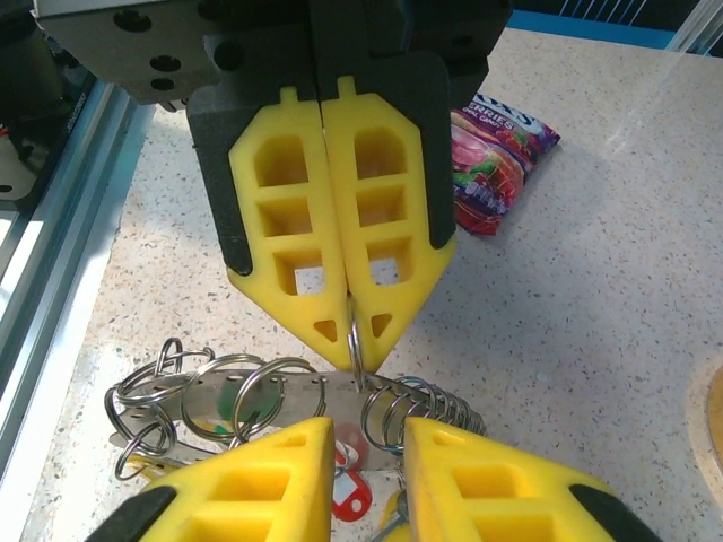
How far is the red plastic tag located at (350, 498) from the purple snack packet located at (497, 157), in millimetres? The 3D distance between the red plastic tag located at (350, 498) and the purple snack packet located at (497, 157) comes to 272 mm.
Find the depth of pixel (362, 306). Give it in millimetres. Pixel (362, 306) is at a depth of 101 mm.
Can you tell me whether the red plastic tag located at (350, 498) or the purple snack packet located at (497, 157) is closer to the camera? In this photo, of the red plastic tag located at (350, 498) and the purple snack packet located at (497, 157), the one closer to the camera is the red plastic tag.
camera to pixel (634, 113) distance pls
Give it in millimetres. The distance from the camera to pixel (634, 113) is 487 mm.
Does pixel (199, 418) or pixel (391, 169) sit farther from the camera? For pixel (199, 418) versus pixel (391, 169), the deeper object is pixel (199, 418).
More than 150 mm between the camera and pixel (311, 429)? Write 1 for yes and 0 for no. 0
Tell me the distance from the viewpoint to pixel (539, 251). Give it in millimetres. The distance from the camera to pixel (539, 251) comes out to 347 mm.
